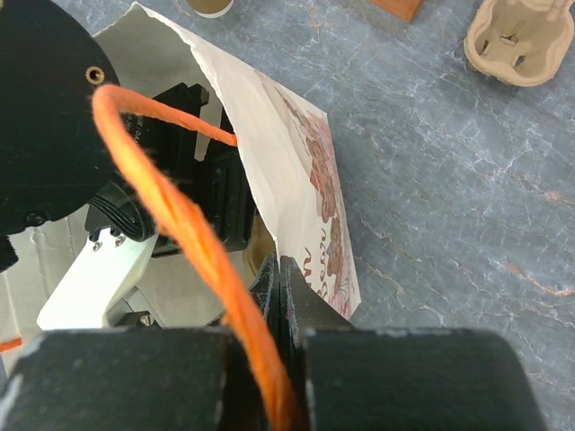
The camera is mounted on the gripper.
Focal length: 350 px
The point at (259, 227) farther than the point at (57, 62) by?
around 29.6 cm
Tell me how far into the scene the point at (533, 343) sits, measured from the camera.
around 40.1 cm
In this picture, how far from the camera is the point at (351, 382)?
around 3.0 cm
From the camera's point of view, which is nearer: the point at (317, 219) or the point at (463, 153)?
the point at (317, 219)
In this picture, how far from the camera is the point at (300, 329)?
around 7.5 cm
